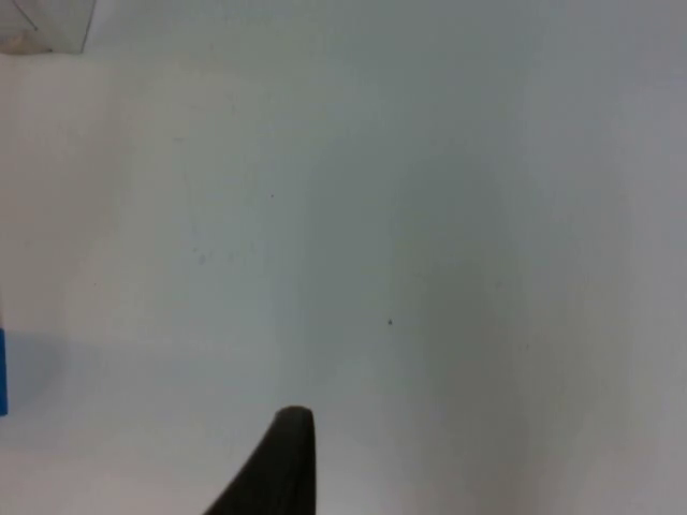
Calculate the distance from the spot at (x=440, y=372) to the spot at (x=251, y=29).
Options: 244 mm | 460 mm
244 mm
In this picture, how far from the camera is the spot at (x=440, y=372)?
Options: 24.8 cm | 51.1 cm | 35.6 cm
35.6 cm
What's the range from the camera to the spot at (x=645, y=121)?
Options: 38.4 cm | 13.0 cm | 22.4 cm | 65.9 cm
38.4 cm
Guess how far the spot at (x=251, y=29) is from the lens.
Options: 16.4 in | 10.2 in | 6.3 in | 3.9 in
16.4 in
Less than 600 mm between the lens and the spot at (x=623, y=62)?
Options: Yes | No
Yes
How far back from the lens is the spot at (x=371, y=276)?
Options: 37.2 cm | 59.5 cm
37.2 cm
